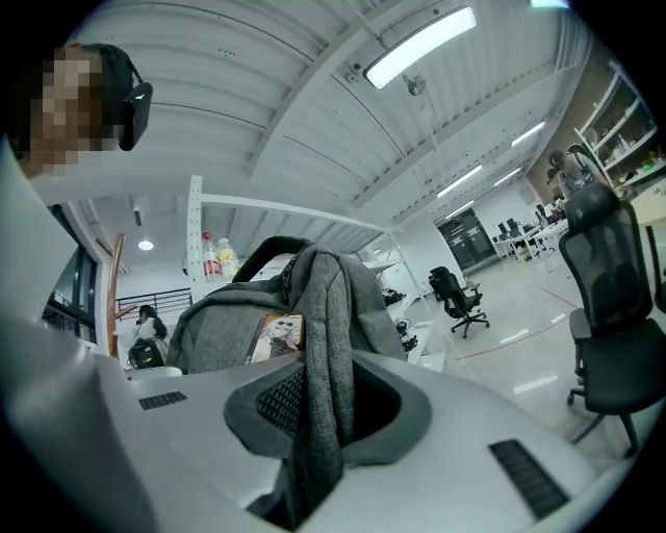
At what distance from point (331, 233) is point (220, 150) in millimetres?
1307

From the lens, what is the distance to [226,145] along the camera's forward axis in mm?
1017

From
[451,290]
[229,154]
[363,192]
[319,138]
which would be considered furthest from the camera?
[363,192]

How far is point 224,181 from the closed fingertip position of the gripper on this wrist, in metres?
1.961

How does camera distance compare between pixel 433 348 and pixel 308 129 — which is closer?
pixel 308 129

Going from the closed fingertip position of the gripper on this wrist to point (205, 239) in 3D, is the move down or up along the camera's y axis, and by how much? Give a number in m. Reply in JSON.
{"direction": "up", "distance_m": 0.162}

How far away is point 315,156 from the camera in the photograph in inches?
62.63

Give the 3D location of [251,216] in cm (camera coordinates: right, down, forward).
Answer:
(-45.6, -28.5, 76.6)

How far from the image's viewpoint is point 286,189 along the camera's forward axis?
74.55 inches

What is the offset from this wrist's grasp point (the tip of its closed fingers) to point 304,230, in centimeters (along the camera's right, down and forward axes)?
(-22.7, -33.8, 103.3)

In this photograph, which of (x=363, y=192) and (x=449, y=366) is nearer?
(x=449, y=366)

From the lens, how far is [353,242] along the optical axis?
1772mm

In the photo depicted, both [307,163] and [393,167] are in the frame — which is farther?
[393,167]

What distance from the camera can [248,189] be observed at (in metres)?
1.597

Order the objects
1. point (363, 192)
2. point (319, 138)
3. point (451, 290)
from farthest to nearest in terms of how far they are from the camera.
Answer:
point (363, 192) > point (451, 290) > point (319, 138)

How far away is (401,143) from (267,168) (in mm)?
1809

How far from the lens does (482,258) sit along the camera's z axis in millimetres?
3857

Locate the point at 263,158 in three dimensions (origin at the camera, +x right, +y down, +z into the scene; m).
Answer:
(-0.657, -1.005, 1.190)

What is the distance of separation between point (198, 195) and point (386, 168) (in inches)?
100.00

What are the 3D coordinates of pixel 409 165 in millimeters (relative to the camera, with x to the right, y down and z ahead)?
(1136, -1603, 2040)

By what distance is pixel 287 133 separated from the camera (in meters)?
1.207

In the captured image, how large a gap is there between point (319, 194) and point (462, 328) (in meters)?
3.113

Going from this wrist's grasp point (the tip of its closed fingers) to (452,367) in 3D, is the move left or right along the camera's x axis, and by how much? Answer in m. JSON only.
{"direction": "right", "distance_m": 1.354}

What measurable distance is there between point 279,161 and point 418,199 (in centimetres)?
336.3

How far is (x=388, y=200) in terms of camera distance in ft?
9.982

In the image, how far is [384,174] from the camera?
2.295 m

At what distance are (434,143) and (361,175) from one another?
3.792 ft
